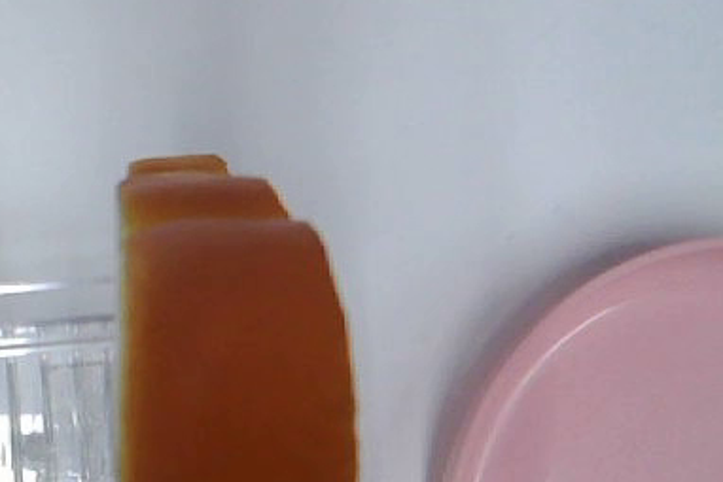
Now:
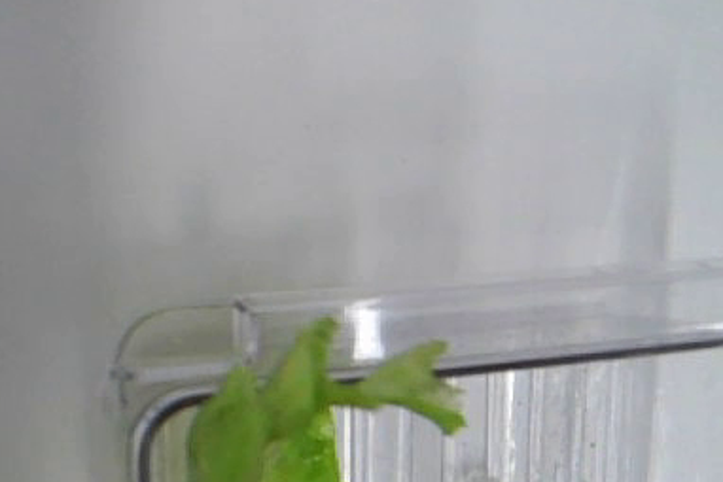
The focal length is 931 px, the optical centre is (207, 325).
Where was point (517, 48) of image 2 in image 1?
[43, 167]
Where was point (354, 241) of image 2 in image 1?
out of view
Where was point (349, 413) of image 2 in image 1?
out of view
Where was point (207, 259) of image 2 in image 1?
out of view
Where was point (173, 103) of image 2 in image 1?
out of view
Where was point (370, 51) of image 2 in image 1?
out of view
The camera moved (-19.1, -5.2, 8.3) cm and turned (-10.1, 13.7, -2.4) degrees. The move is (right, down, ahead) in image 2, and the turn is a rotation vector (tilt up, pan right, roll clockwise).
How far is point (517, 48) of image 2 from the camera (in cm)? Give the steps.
Match in image 1: (43, 167)
Lens distortion: small
Without the rotation = (43, 167) rotated by (10.1, -13.7, 2.4) degrees = (-206, -42)
Parallax in x = -206 - 517 = -723 px
Pixels from centre = -206 - 207 = -413 px
Depth = (focal length · move right - pixels from centre · move ahead) / parallax = (931 · (-19.1) - (-413) · 8.3) / (-723) = (-17782.1 - (-3427.9)) / (-723) = -14354.2 / (-723) = 19.9 cm
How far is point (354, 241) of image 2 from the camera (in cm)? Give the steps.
Match in image 1: out of view, so can't triangulate
Depth by eye ≈ 19.3 cm
